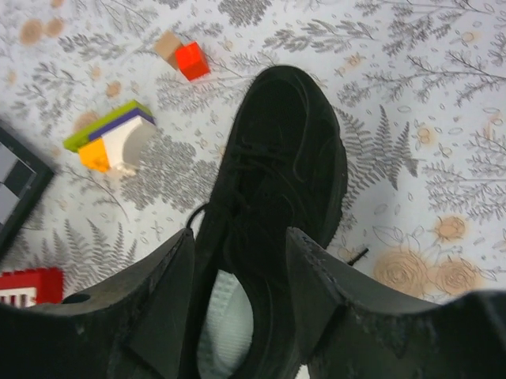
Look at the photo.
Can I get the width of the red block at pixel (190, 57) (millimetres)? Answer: 28
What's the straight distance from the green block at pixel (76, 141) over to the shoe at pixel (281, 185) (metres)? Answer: 0.239
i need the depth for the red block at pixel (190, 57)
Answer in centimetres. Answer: 34.7
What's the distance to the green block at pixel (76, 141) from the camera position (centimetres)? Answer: 36.3
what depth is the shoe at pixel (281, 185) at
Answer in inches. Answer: 9.8
